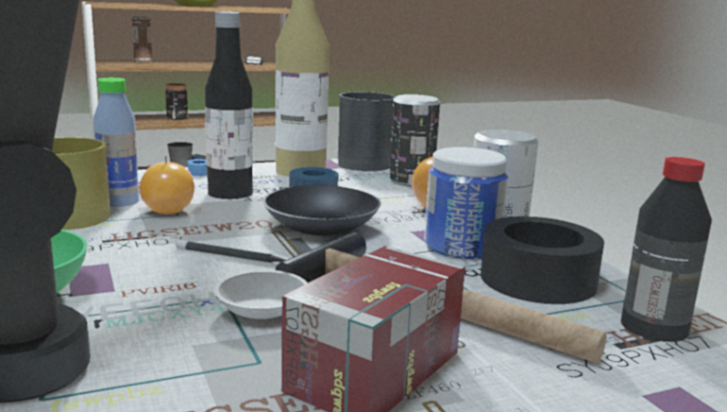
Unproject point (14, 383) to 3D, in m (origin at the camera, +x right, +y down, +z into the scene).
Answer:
(-0.225, 0.114, 0.455)

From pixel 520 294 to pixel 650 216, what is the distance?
139mm

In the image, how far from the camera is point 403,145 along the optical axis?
3.250 ft

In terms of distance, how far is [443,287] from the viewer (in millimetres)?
502

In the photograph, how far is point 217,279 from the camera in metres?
0.668

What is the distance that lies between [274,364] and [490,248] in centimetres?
24.9

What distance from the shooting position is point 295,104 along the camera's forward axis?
999 mm

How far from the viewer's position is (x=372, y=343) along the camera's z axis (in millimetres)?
431

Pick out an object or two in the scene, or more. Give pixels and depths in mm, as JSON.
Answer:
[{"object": "can", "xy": [413, 135], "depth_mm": 982}, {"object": "bottle", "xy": [667, 254], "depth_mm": 563}, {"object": "bowl", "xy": [257, 292], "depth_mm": 631}, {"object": "mug", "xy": [364, 130], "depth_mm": 1063}]

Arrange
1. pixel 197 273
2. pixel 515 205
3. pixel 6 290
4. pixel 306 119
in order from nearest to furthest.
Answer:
pixel 6 290, pixel 197 273, pixel 515 205, pixel 306 119

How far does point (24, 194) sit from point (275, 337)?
0.219 meters

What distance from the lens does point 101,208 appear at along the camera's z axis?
2.631 feet

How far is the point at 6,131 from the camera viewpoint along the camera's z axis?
43.1 cm

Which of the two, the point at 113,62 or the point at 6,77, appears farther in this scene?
the point at 113,62

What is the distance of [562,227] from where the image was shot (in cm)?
71.1

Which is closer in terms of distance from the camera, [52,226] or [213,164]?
[52,226]

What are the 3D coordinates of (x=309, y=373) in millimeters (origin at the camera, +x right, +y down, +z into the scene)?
(-36, 111, 467)

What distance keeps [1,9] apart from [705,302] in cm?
233.0
